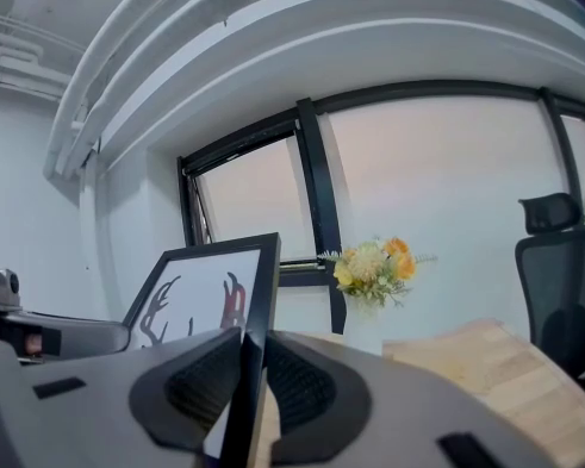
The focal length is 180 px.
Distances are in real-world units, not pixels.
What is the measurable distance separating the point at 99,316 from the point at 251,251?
5.195 feet

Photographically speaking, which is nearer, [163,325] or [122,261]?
[163,325]

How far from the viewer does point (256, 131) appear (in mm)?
927

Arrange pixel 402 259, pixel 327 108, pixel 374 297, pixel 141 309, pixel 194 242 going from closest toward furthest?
pixel 141 309 < pixel 402 259 < pixel 374 297 < pixel 327 108 < pixel 194 242

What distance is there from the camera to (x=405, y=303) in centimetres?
78.4

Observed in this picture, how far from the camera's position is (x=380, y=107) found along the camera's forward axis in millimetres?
813

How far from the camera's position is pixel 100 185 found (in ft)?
3.21

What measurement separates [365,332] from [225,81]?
3.514 ft

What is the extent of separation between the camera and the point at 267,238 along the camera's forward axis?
155 mm

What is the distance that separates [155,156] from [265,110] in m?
0.72

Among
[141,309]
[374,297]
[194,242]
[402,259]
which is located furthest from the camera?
[194,242]

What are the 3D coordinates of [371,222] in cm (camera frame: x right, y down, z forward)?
(38.0, -5.9, 85.7)

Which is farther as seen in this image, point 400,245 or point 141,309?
point 400,245

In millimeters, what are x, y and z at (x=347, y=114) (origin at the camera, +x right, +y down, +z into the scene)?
(303, -622, 862)

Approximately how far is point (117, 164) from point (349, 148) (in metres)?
1.62

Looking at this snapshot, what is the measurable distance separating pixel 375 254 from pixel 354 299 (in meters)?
0.10

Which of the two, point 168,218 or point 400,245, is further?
point 168,218

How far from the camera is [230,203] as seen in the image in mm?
1137

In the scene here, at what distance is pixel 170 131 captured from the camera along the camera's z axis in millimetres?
774

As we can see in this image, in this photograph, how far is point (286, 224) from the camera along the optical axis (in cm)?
106.1

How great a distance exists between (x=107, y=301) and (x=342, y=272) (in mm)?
1697

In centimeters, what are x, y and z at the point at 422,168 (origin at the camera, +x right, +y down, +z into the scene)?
(63.2, -31.6, 78.1)

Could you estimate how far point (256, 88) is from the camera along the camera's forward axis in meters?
0.69
